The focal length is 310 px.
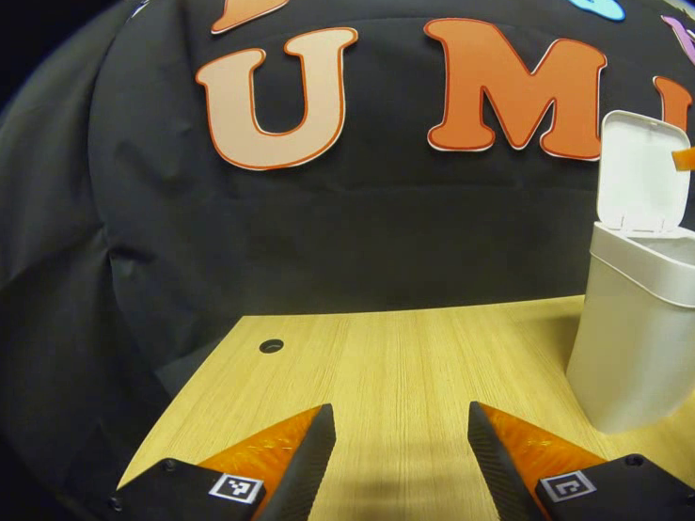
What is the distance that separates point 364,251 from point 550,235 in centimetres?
37.2

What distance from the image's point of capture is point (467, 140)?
0.44 meters

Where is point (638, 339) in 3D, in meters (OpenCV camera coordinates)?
(0.292, 0.088, 0.188)

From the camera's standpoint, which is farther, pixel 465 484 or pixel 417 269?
pixel 417 269

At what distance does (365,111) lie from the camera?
1.443ft

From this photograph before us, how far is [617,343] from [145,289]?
2.613 feet

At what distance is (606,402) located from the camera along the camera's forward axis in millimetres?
227

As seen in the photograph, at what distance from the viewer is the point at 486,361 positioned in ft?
1.45

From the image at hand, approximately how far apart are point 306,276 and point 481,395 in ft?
1.34

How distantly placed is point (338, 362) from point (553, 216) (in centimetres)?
51.5

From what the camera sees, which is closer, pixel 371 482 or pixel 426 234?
pixel 371 482

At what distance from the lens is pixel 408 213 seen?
51.5 cm

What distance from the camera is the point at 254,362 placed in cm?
53.4

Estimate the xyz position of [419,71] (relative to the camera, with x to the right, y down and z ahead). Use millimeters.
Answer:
(100, -357, 396)

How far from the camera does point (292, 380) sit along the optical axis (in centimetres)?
47.7

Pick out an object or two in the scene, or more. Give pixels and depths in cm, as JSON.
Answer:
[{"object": "white desktop bin", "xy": [650, 339], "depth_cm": 17.0}, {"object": "wooden desk", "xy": [402, 368], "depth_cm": 46.9}]

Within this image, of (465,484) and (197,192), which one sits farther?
(197,192)

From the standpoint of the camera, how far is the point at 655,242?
0.26 m
